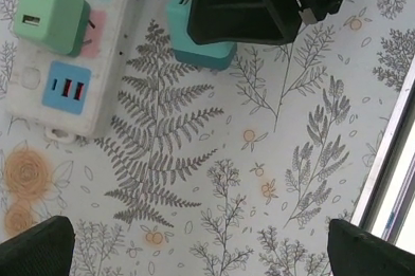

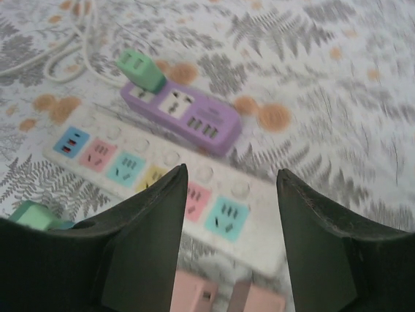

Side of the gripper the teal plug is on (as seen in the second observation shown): left
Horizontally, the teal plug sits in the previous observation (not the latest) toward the left.
